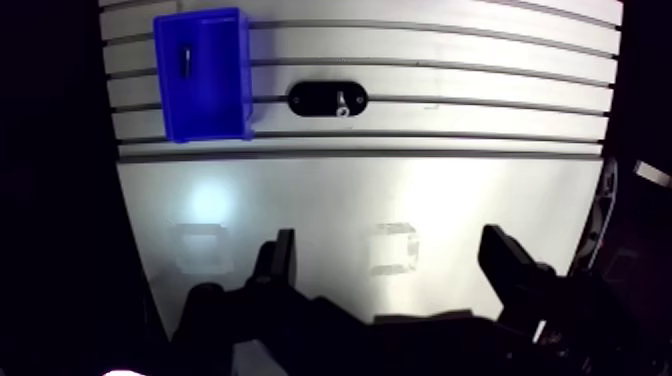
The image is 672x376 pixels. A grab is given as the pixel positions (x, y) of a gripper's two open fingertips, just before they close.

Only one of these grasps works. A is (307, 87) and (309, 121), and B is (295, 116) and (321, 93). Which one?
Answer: A

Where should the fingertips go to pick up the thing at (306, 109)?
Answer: [[336, 124], [340, 83]]

